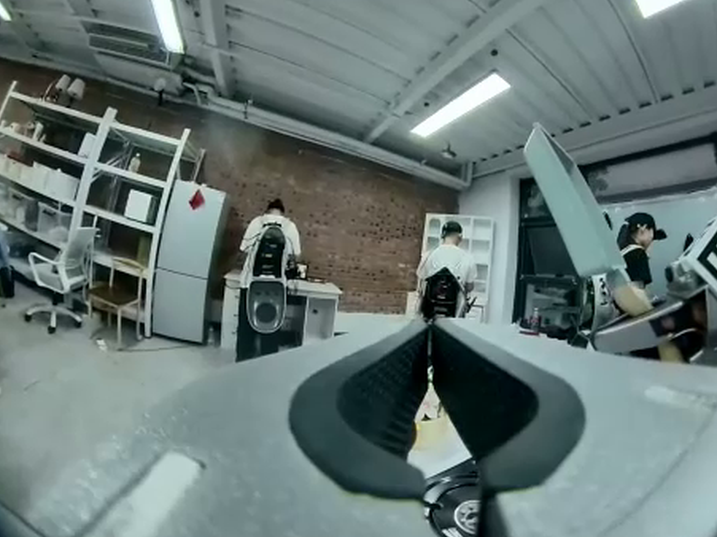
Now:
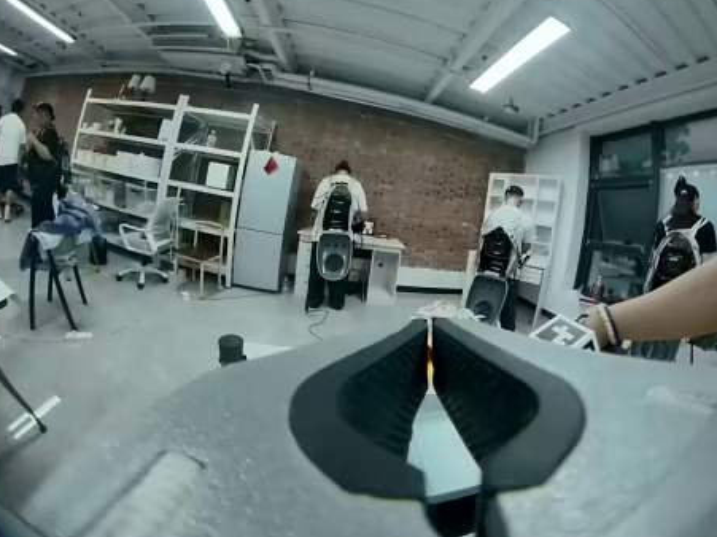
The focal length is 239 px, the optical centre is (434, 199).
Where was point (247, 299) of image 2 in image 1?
[169, 351]
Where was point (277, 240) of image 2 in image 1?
[201, 285]
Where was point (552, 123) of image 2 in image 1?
[484, 166]
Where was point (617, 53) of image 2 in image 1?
[549, 107]
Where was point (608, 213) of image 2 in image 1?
[538, 249]
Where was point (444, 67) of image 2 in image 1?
[386, 110]
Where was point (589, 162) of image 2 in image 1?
[518, 204]
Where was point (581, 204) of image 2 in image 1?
[513, 242]
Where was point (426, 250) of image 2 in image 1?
[363, 293]
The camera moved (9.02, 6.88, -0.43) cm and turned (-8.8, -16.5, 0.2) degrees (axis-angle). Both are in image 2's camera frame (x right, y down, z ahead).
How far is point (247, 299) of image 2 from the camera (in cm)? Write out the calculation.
Match in image 1: (169, 351)
Lens distortion: too large to triangulate
Depth ≈ 210.9 cm
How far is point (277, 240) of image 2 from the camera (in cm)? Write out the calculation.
Match in image 1: (201, 285)
Lens distortion: too large to triangulate
Depth ≈ 243.4 cm
